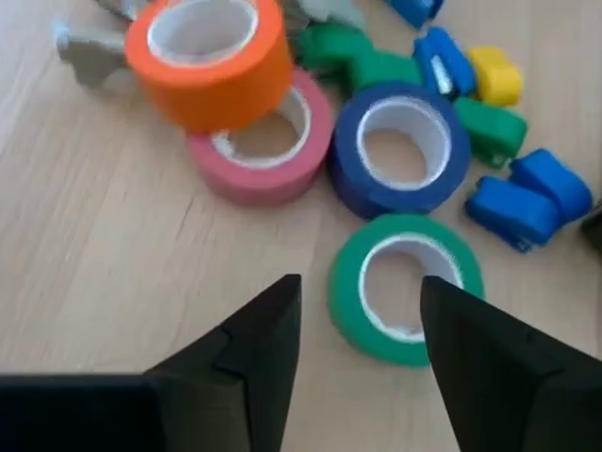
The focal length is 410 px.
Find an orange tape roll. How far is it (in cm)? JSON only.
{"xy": [208, 93], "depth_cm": 14.3}
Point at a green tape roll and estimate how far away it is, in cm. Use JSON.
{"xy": [411, 234], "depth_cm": 16.7}
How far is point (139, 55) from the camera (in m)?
0.147
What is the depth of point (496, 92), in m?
0.196
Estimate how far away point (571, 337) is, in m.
0.189
